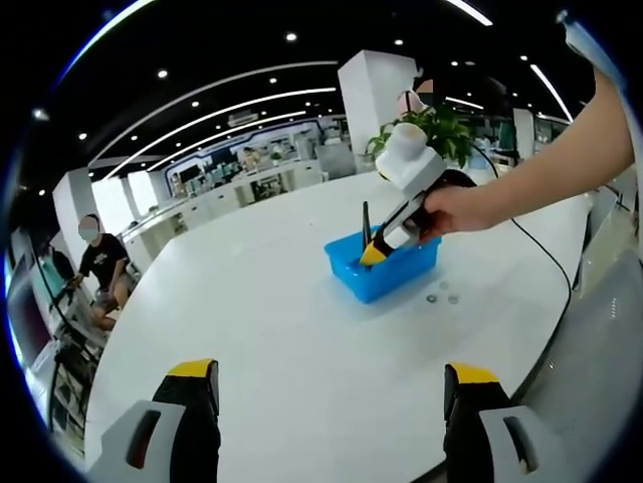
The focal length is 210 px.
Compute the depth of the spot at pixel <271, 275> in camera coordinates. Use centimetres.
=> 42.3 cm
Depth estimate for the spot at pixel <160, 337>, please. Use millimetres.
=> 299 mm
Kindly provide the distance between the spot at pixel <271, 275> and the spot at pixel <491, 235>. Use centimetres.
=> 50.6 cm
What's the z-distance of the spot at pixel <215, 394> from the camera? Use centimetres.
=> 7.7 cm
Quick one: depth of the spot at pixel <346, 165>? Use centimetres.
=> 256.2 cm
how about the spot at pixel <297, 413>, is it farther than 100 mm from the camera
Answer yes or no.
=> yes
